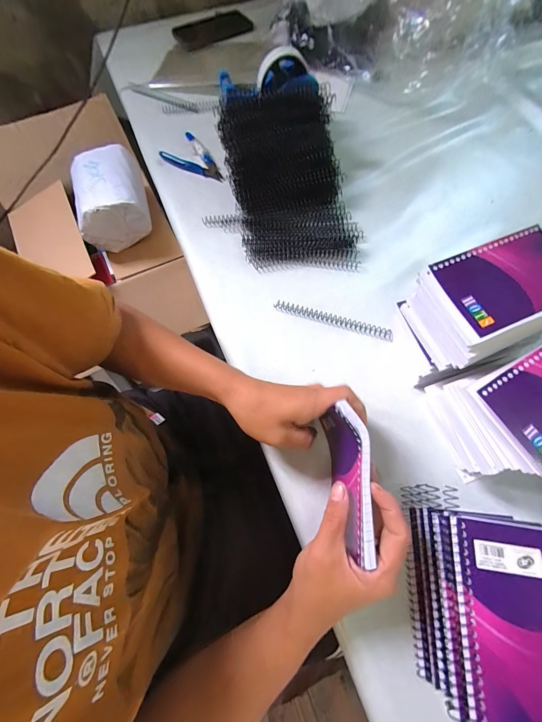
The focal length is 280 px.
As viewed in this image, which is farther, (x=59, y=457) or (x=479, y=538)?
(x=479, y=538)

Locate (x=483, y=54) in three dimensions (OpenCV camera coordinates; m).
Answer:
(0.310, -0.447, 0.404)

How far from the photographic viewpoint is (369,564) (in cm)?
20.5

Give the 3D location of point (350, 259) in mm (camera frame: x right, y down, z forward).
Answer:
(114, -147, 400)

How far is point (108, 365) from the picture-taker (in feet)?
1.060

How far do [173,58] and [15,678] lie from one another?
95.3 cm

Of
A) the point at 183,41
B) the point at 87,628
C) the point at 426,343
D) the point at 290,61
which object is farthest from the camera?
the point at 183,41

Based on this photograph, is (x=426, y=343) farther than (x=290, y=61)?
No

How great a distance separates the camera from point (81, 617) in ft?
0.608

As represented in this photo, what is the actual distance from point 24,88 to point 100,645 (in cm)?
113.2

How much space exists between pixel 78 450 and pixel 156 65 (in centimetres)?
81.4

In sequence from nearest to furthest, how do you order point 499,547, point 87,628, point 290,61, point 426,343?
point 87,628
point 499,547
point 426,343
point 290,61

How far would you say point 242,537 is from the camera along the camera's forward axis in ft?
1.298

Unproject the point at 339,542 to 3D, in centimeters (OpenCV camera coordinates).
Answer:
(5.3, 14.3, 21.7)

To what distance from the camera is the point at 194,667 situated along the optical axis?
240 mm

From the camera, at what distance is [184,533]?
0.375 m

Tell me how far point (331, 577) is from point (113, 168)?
721 mm

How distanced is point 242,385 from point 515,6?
68.3cm

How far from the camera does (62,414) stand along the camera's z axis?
0.212 metres

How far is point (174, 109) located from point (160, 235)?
25.2 centimetres

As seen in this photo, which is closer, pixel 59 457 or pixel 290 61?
pixel 59 457

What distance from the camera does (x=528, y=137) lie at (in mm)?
507

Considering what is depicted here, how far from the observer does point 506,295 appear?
0.247 m
